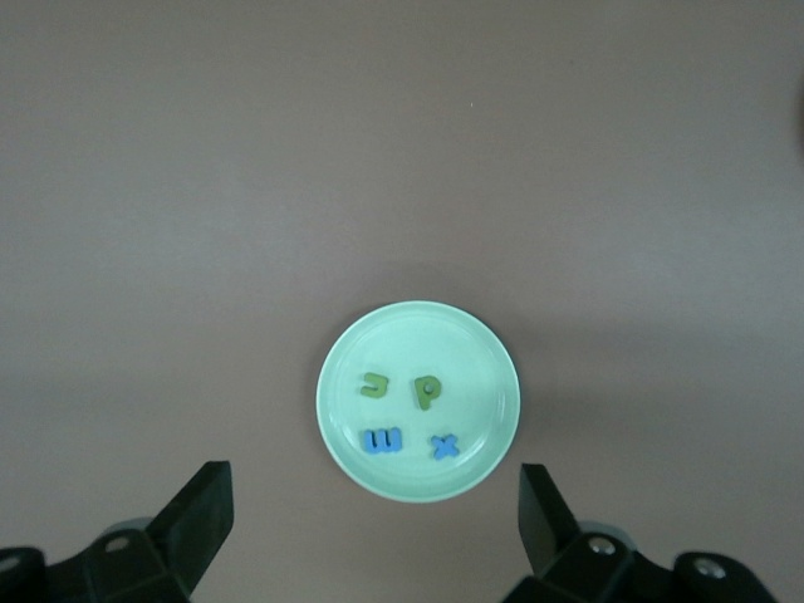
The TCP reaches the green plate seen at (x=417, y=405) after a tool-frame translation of 0.02 meters right, 0.07 meters down and 0.33 meters forward.
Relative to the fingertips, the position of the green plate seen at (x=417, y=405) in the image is higher.
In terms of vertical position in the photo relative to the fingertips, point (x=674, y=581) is further down.
